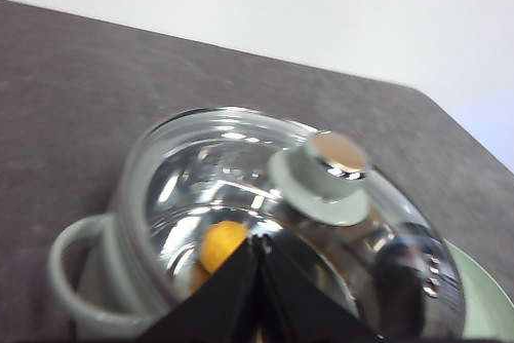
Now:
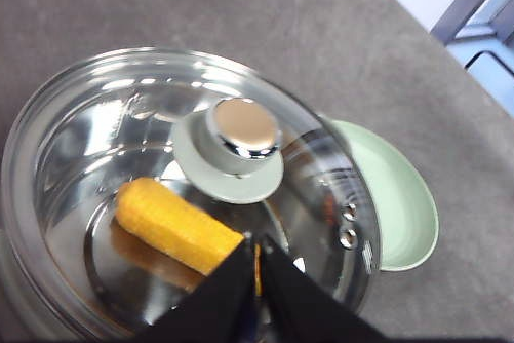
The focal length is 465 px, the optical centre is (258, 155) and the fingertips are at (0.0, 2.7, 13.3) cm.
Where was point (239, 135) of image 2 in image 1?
[334, 158]
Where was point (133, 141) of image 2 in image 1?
[227, 200]
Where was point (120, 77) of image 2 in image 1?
[228, 131]
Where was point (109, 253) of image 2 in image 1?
[185, 291]
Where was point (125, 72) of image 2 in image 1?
[232, 128]
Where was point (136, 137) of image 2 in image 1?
[230, 197]
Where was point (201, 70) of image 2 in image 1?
[295, 139]
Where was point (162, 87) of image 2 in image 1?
[260, 148]
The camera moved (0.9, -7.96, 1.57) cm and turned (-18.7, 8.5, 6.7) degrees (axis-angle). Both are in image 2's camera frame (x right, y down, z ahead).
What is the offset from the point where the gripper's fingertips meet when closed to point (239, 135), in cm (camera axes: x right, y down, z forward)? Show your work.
Match in image 1: (334, 158)
Lens distortion: small
Corrected for the turn = (334, 158) rotated by (18.7, -8.5, -6.7) degrees = (257, -3)
Disparity in y = -3 - 135 = -138 px
Pixels from centre = -3 - 155 = -158 px
Depth = (focal length * move down - pixels from centre * move ahead) / disparity = (465 * (-7.96) - (-158) * 1.57) / (-138) = (-3701.4 - (-248.06)) / (-138) = -3453.34 / (-138) = 25.0 cm
Right of the camera = (x - centre x) * depth / focal length = (239 - 258) * 25.0 / 465 = -1.0 cm
Down from the camera = (y - centre y) * depth / focal length = (135 - 155) * 25.0 / 465 = -1.1 cm
Offset = (right, down, depth) - fingertips = (-1.0, -1.1, 25.0) - (0.0, 2.7, 13.3) = (-1.0, -3.8, 11.7) cm
If I closed now, would that point be between the fingertips? no
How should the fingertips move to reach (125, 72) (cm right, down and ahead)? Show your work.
Match in image 1: (232, 128)
Lens distortion: small
Corrected for the turn = (232, 128) rotated by (18.7, -8.5, -6.7) degrees = (144, -27)
Disparity in y = -27 - 72 = -99 px
Pixels from centre = -27 - 155 = -182 px
Depth = (focal length * move down - pixels from centre * move ahead) / disparity = (465 * (-7.96) - (-182) * 1.57) / (-99) = (-3701.4 - (-285.74)) / (-99) = -3415.66 / (-99) = 34.5 cm
Right of the camera = (x - centre x) * depth / focal length = (125 - 258) * 34.5 / 465 = -9.9 cm
Down from the camera = (y - centre y) * depth / focal length = (72 - 155) * 34.5 / 465 = -6.2 cm
Offset = (right, down, depth) - fingertips = (-9.9, -6.2, 34.5) - (0.0, 2.7, 13.3) = (-9.9, -8.9, 21.2) cm
If I closed now, would that point be between the fingertips? no
